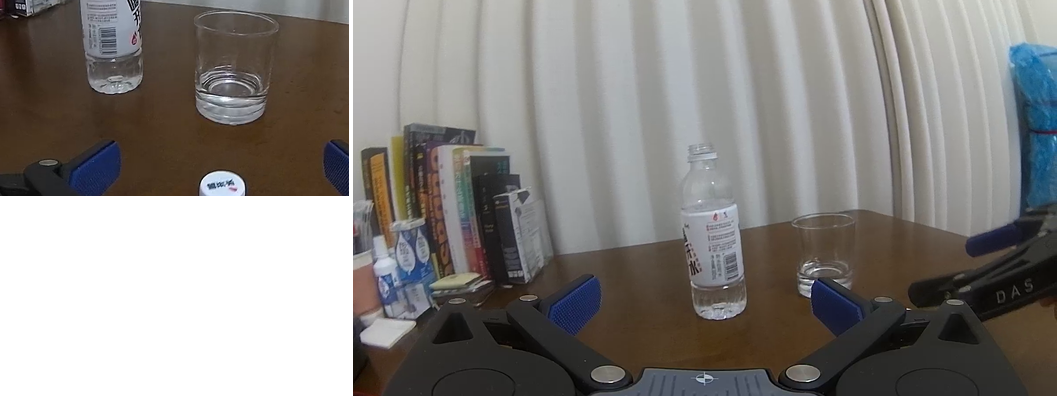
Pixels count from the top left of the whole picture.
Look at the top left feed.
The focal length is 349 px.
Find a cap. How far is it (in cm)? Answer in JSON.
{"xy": [222, 191], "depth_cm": 20.7}
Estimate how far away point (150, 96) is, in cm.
34.0
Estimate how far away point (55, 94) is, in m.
0.330
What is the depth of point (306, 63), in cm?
43.8
